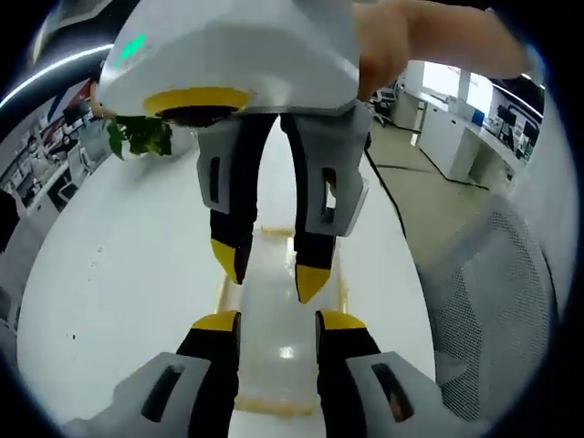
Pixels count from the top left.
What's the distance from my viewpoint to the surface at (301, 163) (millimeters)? I'd estimate 94 millimetres.
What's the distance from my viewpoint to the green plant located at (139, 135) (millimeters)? I'd estimate 373 millimetres.
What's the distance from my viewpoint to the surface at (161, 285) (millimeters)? I'd estimate 236 millimetres.
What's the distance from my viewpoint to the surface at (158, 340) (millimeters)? I'd estimate 177 millimetres.
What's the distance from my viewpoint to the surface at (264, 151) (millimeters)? I'd estimate 483 millimetres.
